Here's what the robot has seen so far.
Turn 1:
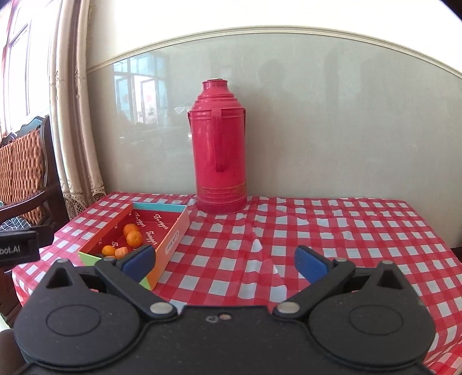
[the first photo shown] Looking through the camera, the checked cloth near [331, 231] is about 18.7 inches away.
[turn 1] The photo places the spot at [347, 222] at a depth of 19.8 inches.
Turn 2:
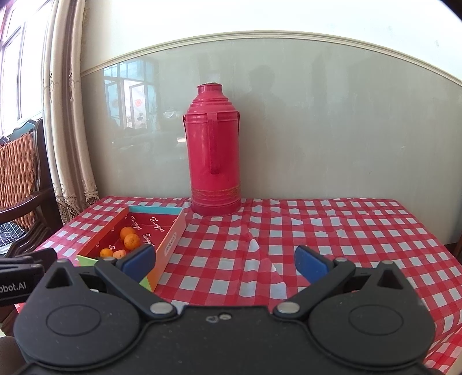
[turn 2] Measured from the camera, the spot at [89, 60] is 24.6 inches away.
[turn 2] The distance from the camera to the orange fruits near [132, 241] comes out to 17.1 inches.
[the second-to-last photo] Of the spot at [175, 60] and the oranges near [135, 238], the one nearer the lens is the oranges near [135, 238].
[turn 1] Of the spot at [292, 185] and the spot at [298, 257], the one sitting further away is the spot at [292, 185].
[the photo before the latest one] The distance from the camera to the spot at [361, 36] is 16.8 inches.
